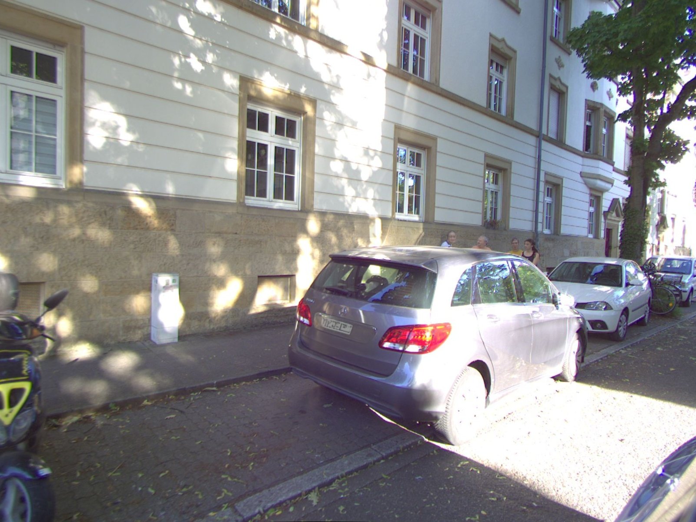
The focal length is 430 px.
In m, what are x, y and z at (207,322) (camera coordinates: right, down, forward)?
(-2.16, 0.90, 6.51)

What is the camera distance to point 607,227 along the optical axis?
19138 millimetres

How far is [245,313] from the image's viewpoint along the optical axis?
22.8 ft

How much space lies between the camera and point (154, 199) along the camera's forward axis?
5.86 meters

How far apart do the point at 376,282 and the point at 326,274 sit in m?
0.56

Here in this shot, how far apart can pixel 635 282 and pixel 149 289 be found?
880 cm

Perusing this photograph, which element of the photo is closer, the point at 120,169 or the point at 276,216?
the point at 120,169

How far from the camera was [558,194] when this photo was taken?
1587 centimetres

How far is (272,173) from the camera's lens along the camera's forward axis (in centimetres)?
909

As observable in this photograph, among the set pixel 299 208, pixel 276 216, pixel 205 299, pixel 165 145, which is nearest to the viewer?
pixel 165 145

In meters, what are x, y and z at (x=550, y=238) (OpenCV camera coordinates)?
(6.83, -0.74, 15.09)

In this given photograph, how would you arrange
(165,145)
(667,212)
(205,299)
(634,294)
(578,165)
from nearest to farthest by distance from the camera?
(165,145) → (205,299) → (634,294) → (578,165) → (667,212)

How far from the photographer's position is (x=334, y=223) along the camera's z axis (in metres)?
8.24

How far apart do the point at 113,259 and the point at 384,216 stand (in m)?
5.39

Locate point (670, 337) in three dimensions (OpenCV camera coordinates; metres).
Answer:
(5.95, 1.37, 8.39)

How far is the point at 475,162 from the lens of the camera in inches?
460

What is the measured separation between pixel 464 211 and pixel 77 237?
898 cm

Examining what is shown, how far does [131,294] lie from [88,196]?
1343mm

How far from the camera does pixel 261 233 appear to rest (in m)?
7.09

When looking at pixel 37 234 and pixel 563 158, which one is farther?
pixel 563 158

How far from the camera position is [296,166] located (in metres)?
7.90

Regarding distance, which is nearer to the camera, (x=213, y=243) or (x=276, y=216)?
(x=213, y=243)

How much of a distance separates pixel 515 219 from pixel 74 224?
11.8m
